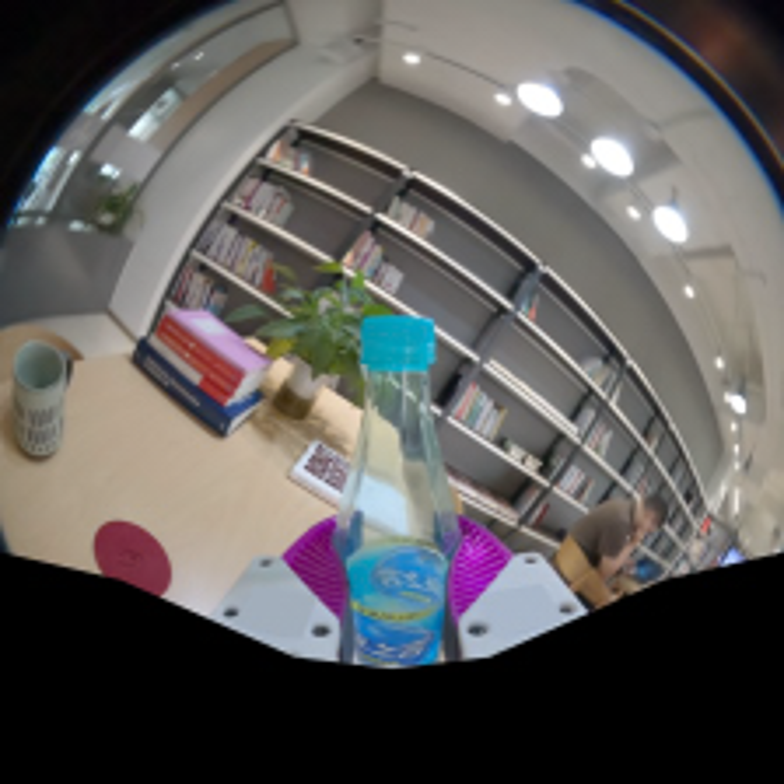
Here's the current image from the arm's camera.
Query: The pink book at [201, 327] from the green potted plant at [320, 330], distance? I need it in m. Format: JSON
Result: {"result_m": 0.230}
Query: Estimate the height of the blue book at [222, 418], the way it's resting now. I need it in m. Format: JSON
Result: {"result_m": 0.046}
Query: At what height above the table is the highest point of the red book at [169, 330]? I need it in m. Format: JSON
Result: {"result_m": 0.107}
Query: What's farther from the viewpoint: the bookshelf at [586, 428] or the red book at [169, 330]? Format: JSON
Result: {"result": "bookshelf"}
